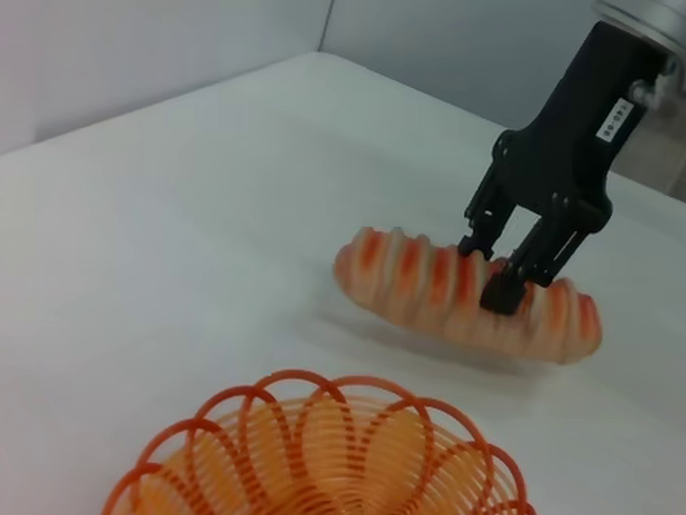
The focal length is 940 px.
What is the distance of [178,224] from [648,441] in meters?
0.284

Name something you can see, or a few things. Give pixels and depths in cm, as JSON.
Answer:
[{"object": "bread", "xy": [406, 275], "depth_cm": 45.9}]

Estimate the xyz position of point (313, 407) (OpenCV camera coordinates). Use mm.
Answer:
(-11, 59, 367)

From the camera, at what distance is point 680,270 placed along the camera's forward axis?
2.229 feet

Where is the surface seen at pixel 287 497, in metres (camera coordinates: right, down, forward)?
(-0.021, 0.091, 0.355)

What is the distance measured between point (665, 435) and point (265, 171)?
0.303 metres

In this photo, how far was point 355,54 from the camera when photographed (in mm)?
876

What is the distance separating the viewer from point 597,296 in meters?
0.610

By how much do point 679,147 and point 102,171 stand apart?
2453mm

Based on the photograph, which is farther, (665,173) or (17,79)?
(665,173)

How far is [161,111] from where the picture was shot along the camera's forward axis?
2.205ft

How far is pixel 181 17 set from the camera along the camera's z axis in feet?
2.128

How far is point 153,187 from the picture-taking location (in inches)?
22.60

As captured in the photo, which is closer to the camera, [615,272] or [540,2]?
[615,272]

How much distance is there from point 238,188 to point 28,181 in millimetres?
128

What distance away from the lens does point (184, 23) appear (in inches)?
25.82

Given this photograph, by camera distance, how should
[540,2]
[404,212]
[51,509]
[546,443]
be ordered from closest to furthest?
[51,509]
[546,443]
[404,212]
[540,2]

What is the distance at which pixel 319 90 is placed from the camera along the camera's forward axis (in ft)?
2.623
